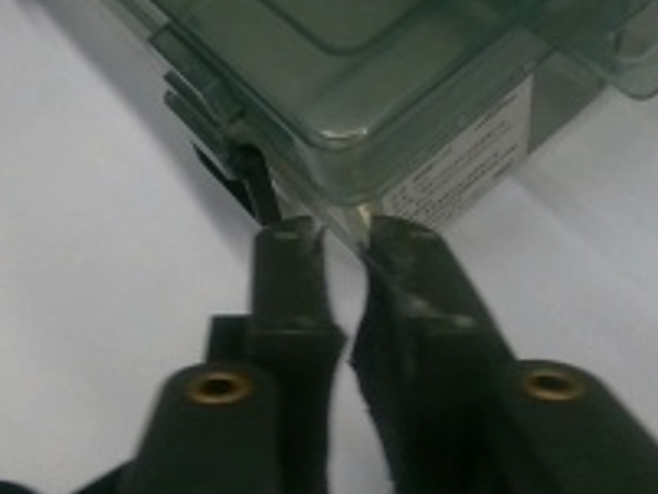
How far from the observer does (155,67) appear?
189 mm

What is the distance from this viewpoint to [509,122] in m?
0.13

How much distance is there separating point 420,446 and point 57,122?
5.77 inches

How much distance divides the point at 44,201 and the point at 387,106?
0.10 meters

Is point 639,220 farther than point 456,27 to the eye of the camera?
Yes

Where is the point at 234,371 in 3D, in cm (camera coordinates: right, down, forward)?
(-1.0, 1.3, 7.5)

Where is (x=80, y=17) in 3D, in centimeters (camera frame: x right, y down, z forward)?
(-7.2, -6.6, 20.5)

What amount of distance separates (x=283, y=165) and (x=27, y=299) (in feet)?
0.24

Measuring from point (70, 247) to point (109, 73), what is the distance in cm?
5.3

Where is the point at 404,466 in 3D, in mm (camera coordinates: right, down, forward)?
(8, 25, 80)

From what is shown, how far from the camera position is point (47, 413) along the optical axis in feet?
0.48

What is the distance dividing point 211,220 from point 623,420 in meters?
0.11

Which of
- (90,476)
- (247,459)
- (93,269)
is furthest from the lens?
(93,269)

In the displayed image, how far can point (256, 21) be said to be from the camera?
0.401ft

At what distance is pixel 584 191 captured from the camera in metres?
0.15

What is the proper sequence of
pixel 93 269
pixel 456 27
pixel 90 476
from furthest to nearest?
pixel 93 269 > pixel 90 476 > pixel 456 27

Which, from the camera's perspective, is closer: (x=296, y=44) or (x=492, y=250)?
(x=296, y=44)

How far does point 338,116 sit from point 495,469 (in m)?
0.06

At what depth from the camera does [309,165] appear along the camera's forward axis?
115 mm

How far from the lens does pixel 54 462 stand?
0.14 m

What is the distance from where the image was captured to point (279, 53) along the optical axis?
118 mm

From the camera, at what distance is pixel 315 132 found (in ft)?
0.36
